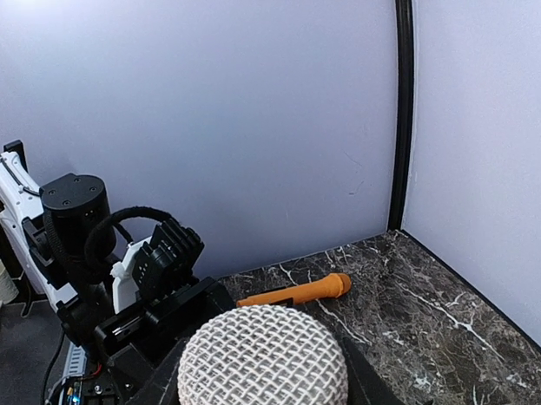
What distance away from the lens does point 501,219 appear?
18.44 inches

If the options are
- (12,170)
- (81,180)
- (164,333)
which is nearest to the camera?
(164,333)

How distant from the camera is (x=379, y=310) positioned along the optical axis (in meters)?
0.524

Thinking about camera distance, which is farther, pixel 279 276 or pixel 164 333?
pixel 279 276

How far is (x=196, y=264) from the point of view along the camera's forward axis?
27.07 inches

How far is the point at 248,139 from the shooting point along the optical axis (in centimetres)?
60.2

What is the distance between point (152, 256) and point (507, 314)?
0.674m

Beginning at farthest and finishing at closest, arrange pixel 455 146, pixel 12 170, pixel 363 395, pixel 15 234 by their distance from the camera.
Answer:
pixel 455 146 > pixel 15 234 > pixel 12 170 > pixel 363 395

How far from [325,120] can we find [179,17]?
37.5 cm

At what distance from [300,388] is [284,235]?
66.7 cm

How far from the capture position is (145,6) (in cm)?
42.9

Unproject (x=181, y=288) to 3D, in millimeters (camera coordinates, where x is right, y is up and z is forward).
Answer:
(-67, -65, 213)

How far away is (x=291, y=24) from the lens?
52.7cm

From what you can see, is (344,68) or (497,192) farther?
(344,68)

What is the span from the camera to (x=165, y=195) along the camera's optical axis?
59.4cm

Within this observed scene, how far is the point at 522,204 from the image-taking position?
415mm

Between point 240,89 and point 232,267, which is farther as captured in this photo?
point 232,267

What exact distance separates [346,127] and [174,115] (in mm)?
380

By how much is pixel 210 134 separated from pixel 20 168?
360mm

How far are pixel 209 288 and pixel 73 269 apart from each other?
0.118m

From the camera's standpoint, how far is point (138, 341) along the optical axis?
17.6 centimetres

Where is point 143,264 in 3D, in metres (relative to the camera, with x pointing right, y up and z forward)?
(-0.072, -0.035, 0.157)

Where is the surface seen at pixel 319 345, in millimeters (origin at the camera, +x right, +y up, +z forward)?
(14, -39, 75)
